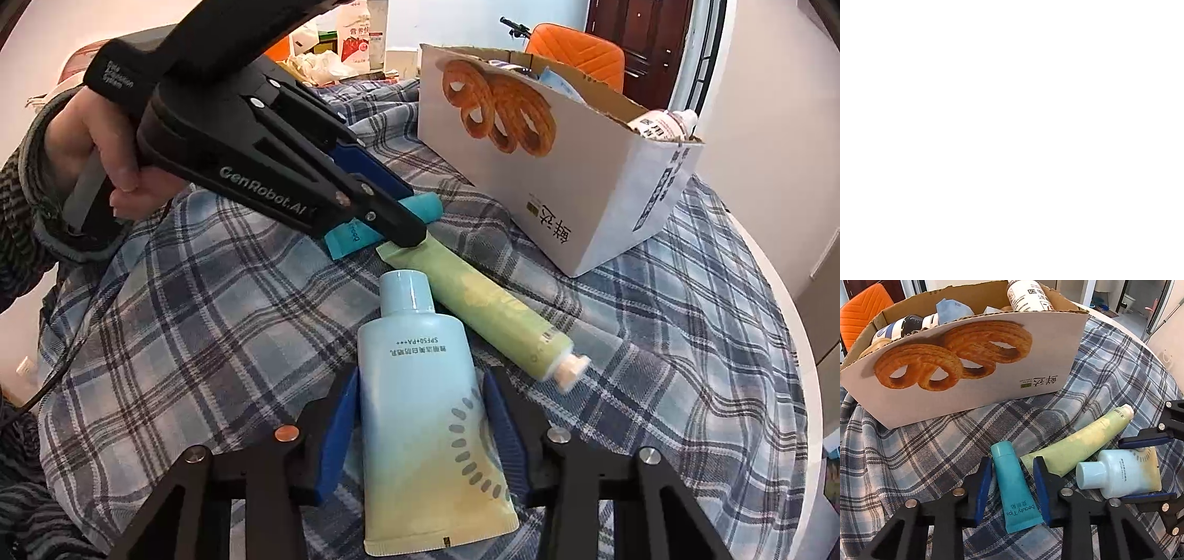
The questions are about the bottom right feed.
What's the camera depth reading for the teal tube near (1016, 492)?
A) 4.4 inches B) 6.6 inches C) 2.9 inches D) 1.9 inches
A) 4.4 inches
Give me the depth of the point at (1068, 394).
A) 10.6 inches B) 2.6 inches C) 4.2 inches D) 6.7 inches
D) 6.7 inches
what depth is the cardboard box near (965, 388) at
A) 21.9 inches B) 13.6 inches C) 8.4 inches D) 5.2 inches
D) 5.2 inches
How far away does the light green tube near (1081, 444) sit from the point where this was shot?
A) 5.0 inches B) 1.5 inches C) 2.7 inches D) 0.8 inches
A) 5.0 inches
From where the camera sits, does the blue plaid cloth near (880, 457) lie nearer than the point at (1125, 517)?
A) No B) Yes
A) No
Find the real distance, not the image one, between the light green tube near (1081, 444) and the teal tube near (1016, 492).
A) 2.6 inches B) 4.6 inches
A) 2.6 inches
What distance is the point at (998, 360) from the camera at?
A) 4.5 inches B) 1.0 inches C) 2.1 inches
A) 4.5 inches
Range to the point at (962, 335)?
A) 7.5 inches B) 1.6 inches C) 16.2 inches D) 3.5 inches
D) 3.5 inches
